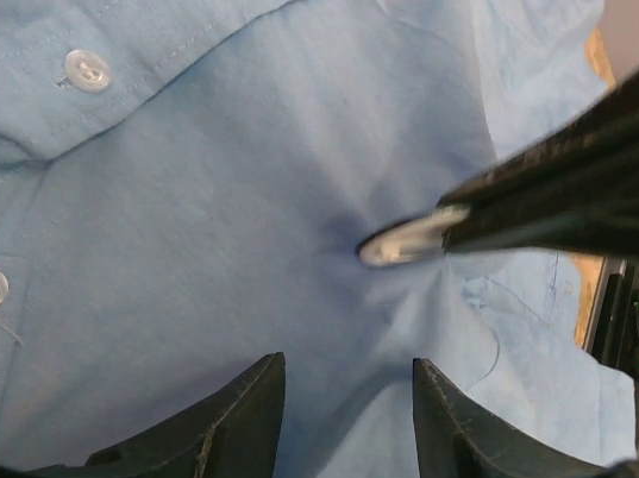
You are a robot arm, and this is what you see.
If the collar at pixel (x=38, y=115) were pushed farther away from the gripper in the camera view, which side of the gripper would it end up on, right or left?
left
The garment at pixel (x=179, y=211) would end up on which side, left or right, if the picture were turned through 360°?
left
